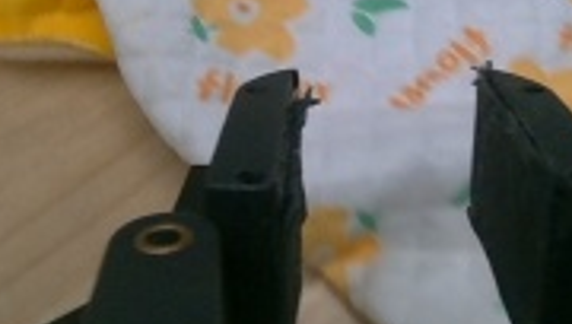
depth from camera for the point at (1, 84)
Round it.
0.19 m

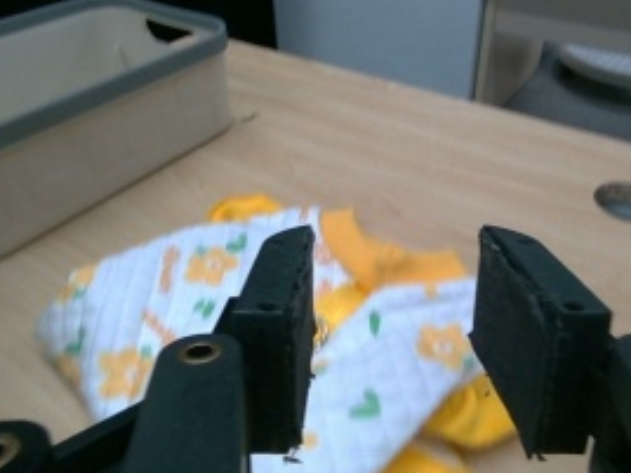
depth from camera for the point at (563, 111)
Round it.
1.53 m

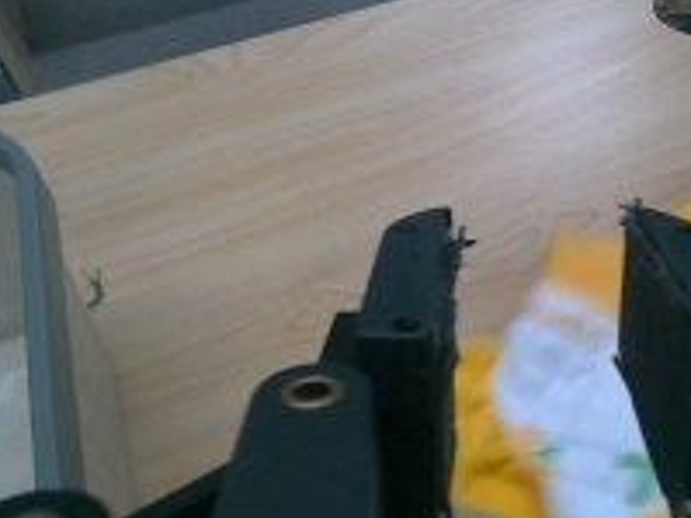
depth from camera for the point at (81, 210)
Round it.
0.33 m

